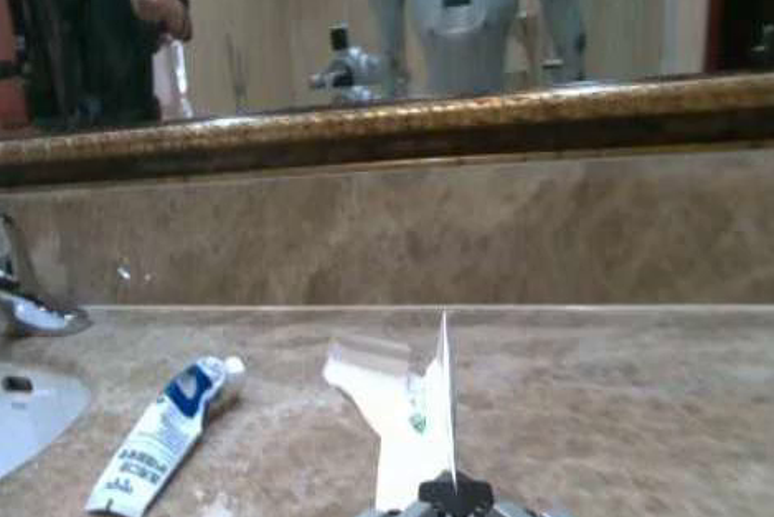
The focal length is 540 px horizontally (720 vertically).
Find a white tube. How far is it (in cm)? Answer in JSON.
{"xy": [165, 438], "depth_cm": 40.9}
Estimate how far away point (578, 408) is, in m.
0.44
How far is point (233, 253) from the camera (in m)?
0.68
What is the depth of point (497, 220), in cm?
59.7
